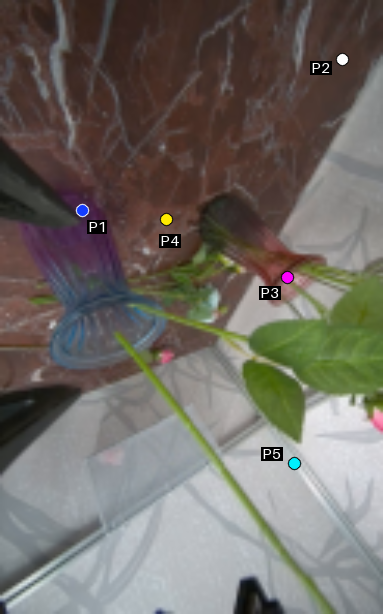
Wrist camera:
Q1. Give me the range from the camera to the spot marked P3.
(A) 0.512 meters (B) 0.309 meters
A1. B

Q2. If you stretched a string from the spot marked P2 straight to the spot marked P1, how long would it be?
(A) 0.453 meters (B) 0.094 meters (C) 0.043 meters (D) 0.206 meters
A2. A

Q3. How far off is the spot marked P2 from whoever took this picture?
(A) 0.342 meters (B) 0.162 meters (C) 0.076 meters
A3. A

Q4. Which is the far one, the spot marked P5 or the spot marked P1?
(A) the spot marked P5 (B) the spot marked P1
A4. A

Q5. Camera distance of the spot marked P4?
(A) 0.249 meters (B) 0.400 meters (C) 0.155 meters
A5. B

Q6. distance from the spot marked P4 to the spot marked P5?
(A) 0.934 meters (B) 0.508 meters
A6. A

